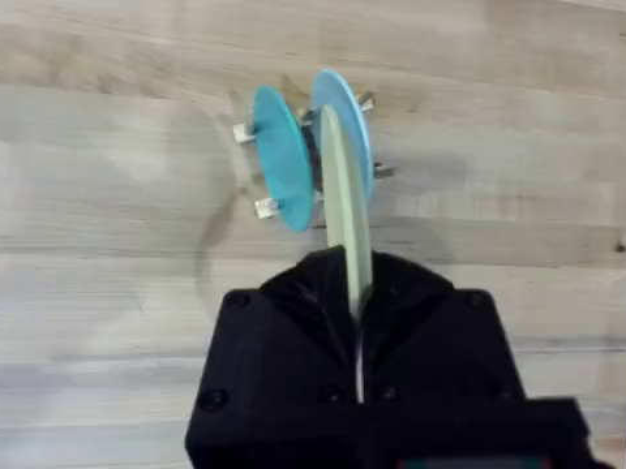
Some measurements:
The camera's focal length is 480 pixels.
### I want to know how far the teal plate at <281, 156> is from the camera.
Approximately 37.3 cm.

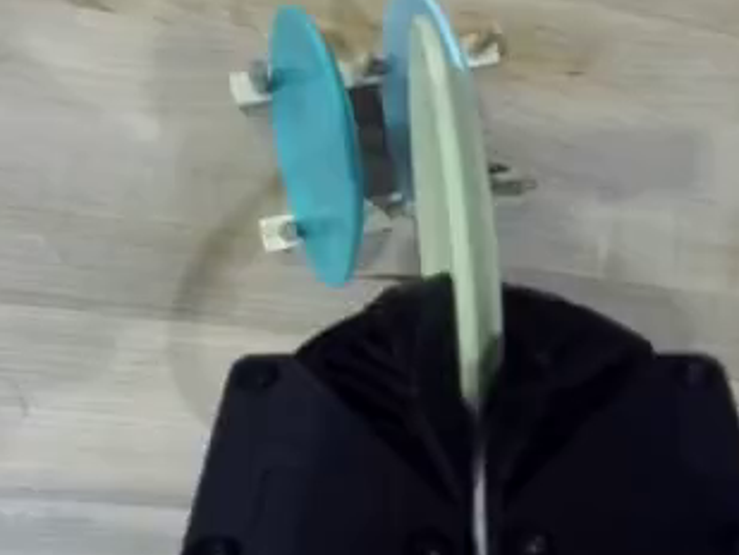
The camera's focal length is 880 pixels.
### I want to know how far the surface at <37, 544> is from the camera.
Approximately 42.5 cm.

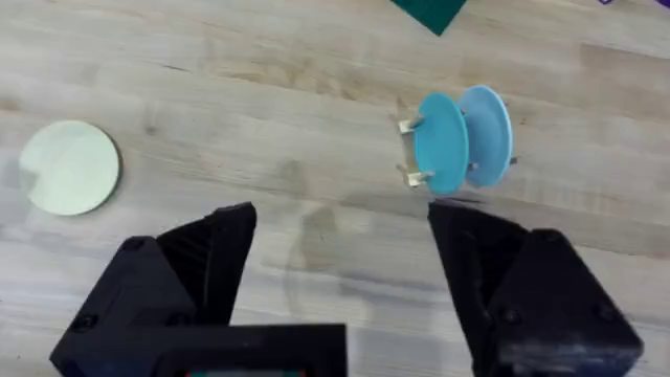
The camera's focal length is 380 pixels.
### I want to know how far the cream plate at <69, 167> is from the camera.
Approximately 46.8 cm.

